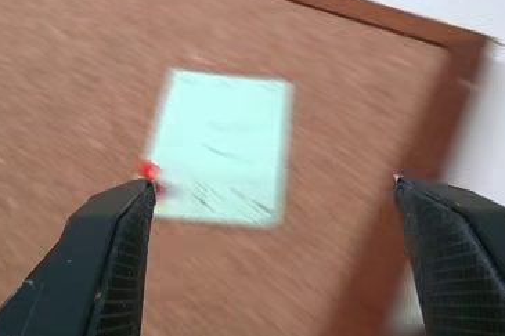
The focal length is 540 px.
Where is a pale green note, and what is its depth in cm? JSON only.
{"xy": [219, 143], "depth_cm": 20.4}
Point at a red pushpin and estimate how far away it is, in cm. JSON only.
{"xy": [148, 168], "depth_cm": 19.5}
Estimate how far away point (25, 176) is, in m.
0.191
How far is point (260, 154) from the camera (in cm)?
20.0
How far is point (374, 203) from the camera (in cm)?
18.5
